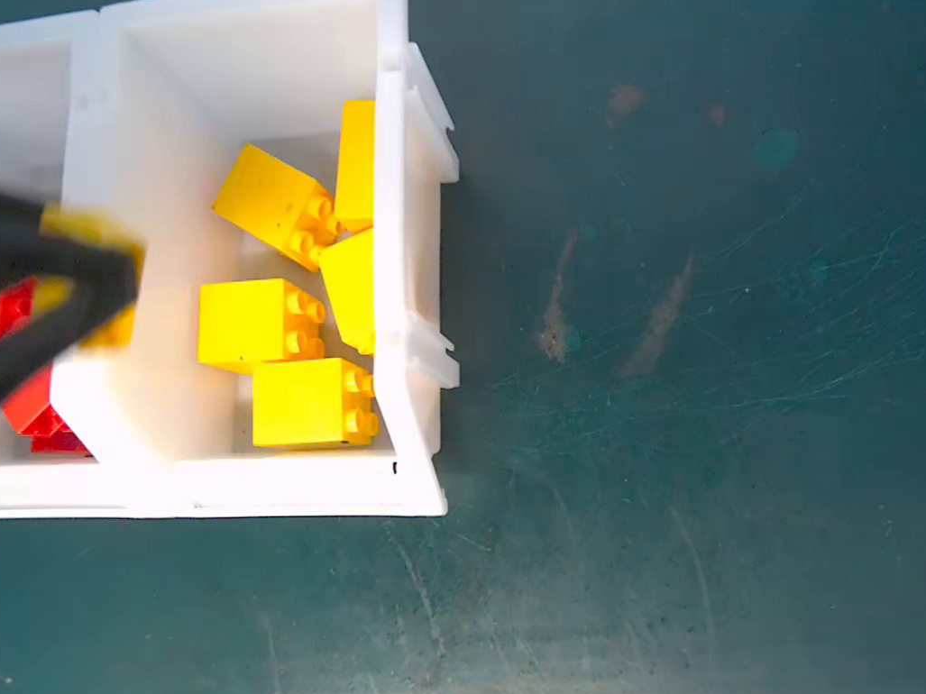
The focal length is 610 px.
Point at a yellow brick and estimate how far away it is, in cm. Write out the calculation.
Position in the image: (259, 318)
Edge pixels: (261, 280), (261, 361)
Apparent size = 361 - 280 = 81 px
True size ≈ 3.2 cm
Distance from the camera = focal length × true size / apparent size = 610 × 3.2 / 81 = 24.1 cm
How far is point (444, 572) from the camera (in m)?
0.266
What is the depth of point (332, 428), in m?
0.246
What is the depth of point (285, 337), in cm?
25.6
